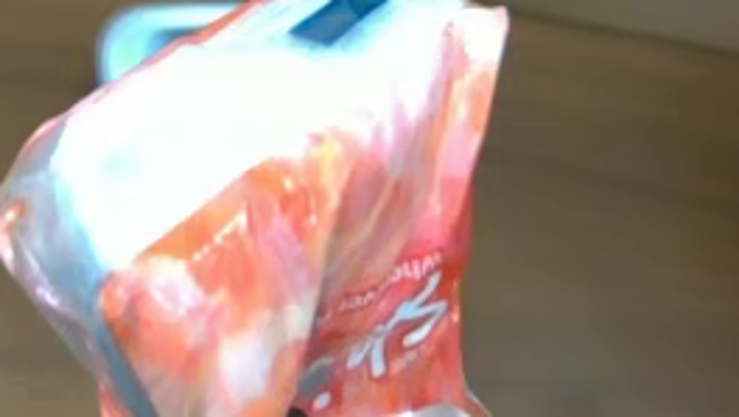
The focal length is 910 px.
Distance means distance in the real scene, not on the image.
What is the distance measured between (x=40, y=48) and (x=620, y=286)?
13.83 inches

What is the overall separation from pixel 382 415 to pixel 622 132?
518 mm

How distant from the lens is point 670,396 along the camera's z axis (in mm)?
543

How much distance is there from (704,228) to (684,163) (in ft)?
0.141

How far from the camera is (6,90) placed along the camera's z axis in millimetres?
420

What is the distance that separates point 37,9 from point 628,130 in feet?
1.221

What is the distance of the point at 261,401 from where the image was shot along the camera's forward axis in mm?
80

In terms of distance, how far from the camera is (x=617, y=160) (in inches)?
23.23

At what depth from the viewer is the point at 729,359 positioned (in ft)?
1.882

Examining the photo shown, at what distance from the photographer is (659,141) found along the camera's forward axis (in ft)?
2.016

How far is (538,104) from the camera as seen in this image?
57.7cm

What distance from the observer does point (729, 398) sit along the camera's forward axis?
1.846 feet

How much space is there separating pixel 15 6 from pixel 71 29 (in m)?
0.030

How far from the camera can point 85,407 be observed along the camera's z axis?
39.0 centimetres

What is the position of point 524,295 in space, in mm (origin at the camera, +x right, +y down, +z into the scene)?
(82, 46, 521)

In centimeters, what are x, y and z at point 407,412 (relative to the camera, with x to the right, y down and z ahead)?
(0.4, 2.5, 11.5)

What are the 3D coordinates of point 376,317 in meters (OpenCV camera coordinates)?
(0.000, 0.012, 0.107)

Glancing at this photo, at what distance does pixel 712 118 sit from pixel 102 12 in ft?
1.356
